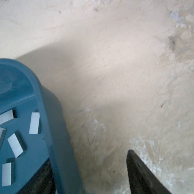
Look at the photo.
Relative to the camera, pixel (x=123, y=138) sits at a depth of 13.1 cm.
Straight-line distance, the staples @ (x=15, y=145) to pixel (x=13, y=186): 4.5 cm.
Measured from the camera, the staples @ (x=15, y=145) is 13.5 cm away.
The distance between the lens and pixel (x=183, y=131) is 12.6 cm.
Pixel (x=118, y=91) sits 14.4 cm from the camera.
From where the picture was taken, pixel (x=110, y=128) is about 13.5 cm away.
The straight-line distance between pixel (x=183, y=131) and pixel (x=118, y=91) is 8.4 cm.
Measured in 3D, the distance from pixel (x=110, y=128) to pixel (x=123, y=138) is 1.8 cm.
